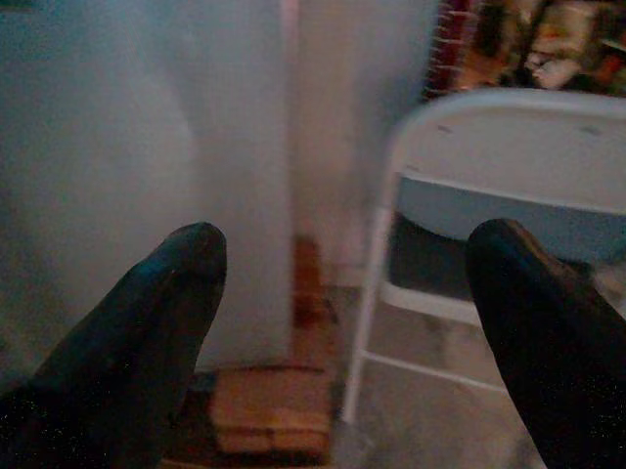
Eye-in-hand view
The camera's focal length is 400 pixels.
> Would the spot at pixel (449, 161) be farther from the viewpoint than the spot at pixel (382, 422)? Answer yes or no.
No
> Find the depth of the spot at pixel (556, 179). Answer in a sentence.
Its depth is about 18.7 in.
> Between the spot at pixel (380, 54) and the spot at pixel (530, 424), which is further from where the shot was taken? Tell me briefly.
Looks like the spot at pixel (380, 54).
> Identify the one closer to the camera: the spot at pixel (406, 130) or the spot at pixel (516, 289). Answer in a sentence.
I'd say the spot at pixel (516, 289).
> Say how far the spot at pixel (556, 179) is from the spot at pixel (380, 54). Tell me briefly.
20.9 in or so.
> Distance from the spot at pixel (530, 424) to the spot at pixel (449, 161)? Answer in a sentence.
That's roughly 17.9 in.
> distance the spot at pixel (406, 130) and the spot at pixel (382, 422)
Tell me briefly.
roughly 26.3 in
